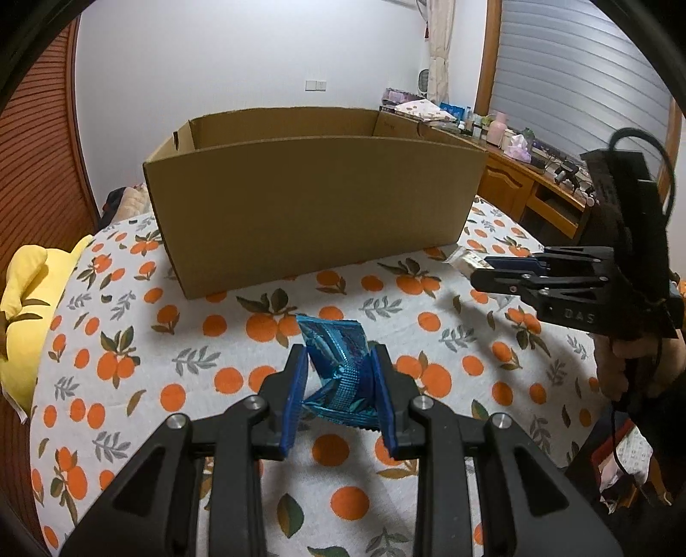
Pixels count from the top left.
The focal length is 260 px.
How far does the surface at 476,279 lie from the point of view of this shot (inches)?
7.5 inches
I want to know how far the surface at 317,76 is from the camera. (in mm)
1587 millimetres
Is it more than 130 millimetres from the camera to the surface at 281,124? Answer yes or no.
yes
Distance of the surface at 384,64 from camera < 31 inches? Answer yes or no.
no
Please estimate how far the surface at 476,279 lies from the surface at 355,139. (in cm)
14.0 centimetres
